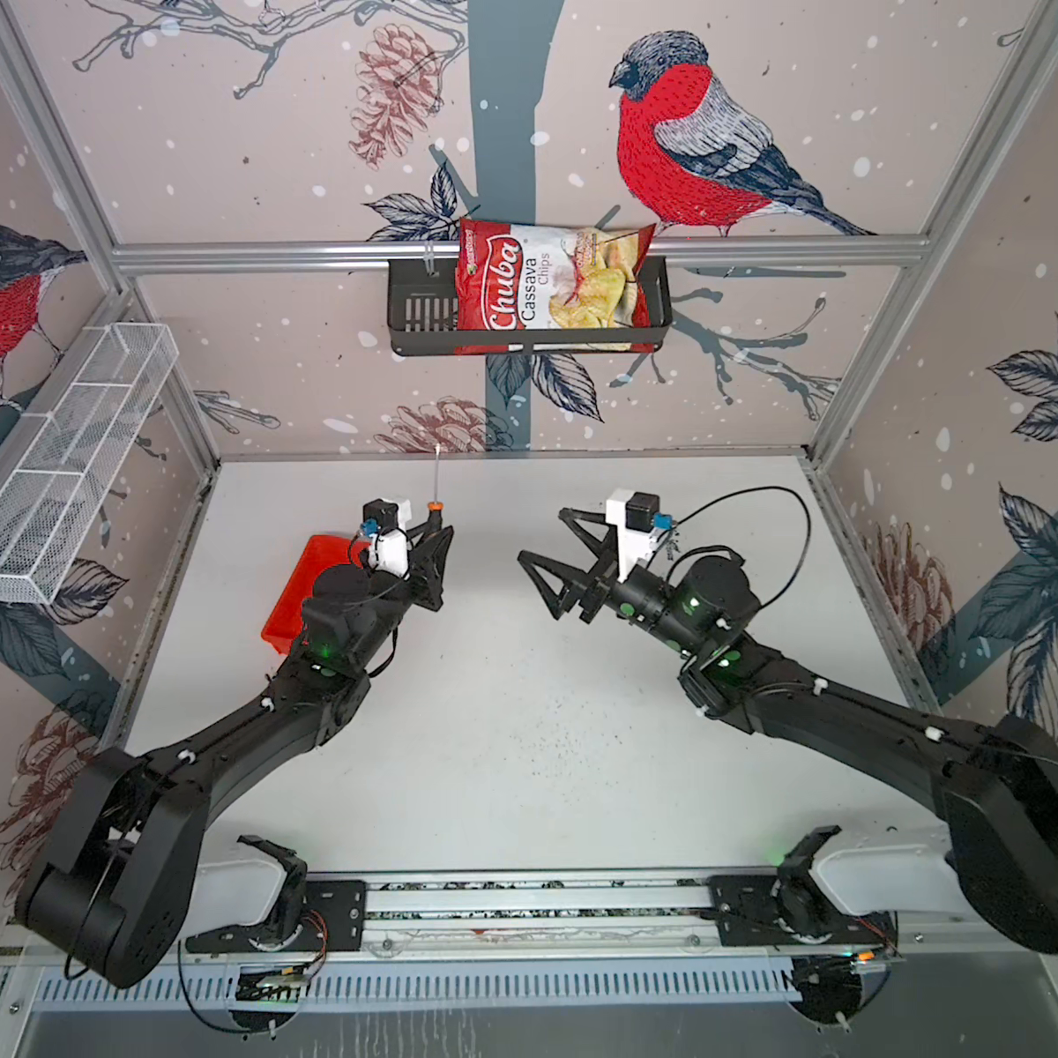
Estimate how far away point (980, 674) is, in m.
0.878
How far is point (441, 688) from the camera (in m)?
0.933
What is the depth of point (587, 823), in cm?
85.3
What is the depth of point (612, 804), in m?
0.837
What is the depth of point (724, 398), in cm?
120.2
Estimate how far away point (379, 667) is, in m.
0.740
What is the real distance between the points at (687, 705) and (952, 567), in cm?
44.4
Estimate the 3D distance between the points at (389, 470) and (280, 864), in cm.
74.8
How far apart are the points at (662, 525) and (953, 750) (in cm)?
28.2
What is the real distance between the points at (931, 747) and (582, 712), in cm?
48.8
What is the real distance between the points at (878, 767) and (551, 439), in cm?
84.3
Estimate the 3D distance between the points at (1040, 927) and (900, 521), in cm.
74.3
